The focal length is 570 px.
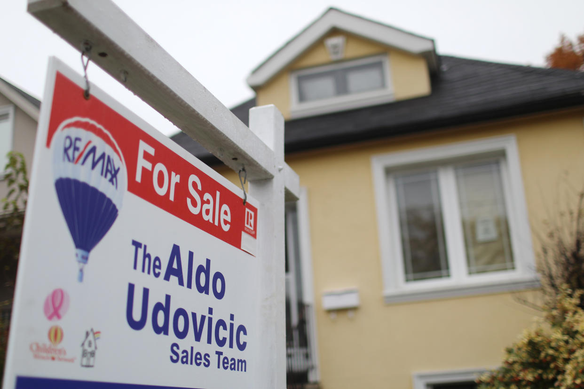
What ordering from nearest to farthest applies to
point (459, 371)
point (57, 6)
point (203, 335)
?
point (57, 6) < point (203, 335) < point (459, 371)

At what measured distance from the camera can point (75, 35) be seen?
1.84 meters

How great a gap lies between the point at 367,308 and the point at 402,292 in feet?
1.72

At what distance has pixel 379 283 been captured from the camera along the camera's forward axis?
7922 millimetres

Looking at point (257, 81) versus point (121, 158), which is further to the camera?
point (257, 81)

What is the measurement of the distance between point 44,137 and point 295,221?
7470 millimetres

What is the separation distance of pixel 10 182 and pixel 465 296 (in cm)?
663

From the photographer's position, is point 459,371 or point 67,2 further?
point 459,371

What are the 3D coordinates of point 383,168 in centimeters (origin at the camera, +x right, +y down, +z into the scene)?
(135, -38, 841)

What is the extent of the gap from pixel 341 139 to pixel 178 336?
6.74m

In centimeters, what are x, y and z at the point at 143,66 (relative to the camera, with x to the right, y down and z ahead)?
(-54, -46, 207)

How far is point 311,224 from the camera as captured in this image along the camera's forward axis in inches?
333

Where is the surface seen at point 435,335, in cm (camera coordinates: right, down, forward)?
(188, 185, 751)

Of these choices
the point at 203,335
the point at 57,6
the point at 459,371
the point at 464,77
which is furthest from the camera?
the point at 464,77

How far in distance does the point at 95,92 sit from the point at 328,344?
657 centimetres

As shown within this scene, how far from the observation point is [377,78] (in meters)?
9.77

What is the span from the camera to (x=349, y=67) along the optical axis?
9977 mm

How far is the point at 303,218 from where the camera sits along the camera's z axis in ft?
27.8

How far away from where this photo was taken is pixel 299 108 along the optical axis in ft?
32.0

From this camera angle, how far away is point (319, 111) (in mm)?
9648

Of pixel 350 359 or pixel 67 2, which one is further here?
pixel 350 359

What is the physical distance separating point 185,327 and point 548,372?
4998 mm

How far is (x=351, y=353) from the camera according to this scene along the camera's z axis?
7.72 m
